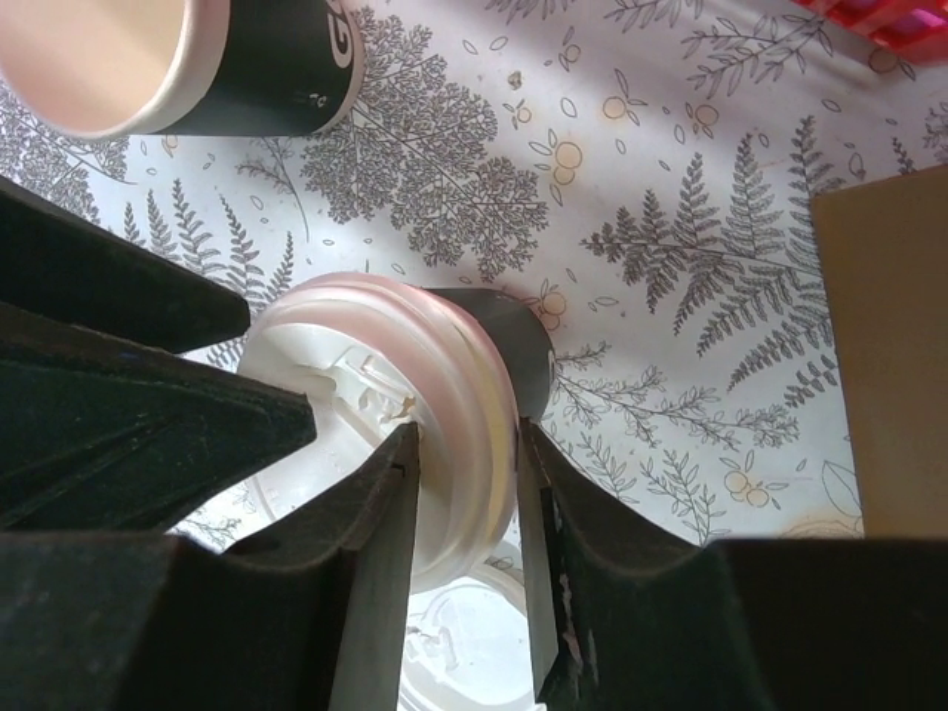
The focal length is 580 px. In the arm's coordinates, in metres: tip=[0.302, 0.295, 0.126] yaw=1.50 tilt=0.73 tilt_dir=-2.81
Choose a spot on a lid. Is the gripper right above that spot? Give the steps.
Lid: at (465, 662)
Spot straight below the gripper: (469, 436)
Offset right in the image ≈ -0.042 m
Offset up in the image ≈ -0.159 m
Image right, in the arm's axes = (cos(yaw), sin(yaw)) = (cos(1.50), sin(1.50)) = (0.071, 0.997)
Image up, in the arm's axes = (-sin(yaw), cos(yaw)) = (-0.997, 0.071)
Move = offset right * image right + offset up * image up = -0.042 * (0.071, 0.997) + (-0.159) * (-0.997, 0.071) = (0.156, -0.053) m
Target = tip + move = (0.302, 0.295) + (0.156, -0.053) = (0.458, 0.242) m
Length of the move = sqrt(0.156^2 + (-0.053)^2) = 0.165 m
Lined up (within 0.02 m)? 0.165 >= 0.02, so no
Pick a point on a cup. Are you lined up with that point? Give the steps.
Cup: at (99, 67)
Spot straight below the gripper: (469, 436)
Offset right in the image ≈ -0.144 m
Offset up in the image ≈ 0.109 m
Image right, in the arm's axes = (cos(yaw), sin(yaw)) = (cos(1.50), sin(1.50)) = (0.071, 0.997)
Image up, in the arm's axes = (-sin(yaw), cos(yaw)) = (-0.997, 0.071)
Move = offset right * image right + offset up * image up = -0.144 * (0.071, 0.997) + 0.109 * (-0.997, 0.071) = (-0.119, -0.136) m
Target = tip + move = (0.302, 0.295) + (-0.119, -0.136) = (0.183, 0.159) m
Length of the move = sqrt((-0.119)^2 + (-0.136)^2) = 0.181 m
Lined up (within 0.02 m)? 0.181 >= 0.02, so no
